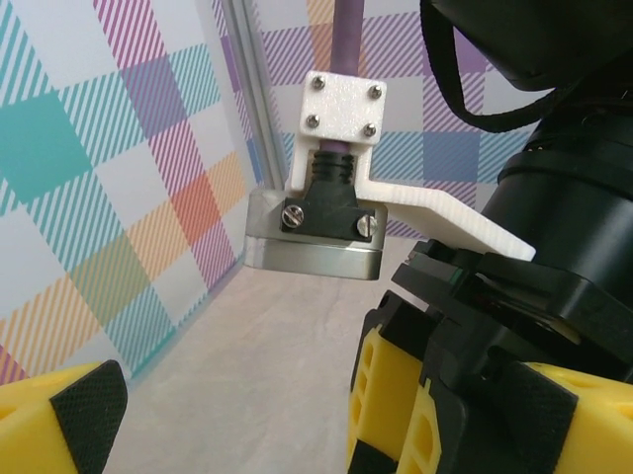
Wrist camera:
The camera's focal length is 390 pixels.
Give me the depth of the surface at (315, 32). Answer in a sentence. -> The surface at (315, 32) sits about 61.7cm away.
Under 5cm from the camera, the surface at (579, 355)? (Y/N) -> N
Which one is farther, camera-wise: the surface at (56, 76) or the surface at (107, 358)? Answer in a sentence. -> That's the surface at (107, 358).
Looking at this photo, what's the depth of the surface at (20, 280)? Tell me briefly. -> Maybe 38.9cm.
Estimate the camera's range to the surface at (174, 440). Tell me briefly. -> About 42.3cm.
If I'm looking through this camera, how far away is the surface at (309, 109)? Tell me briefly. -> Maybe 9.3cm.
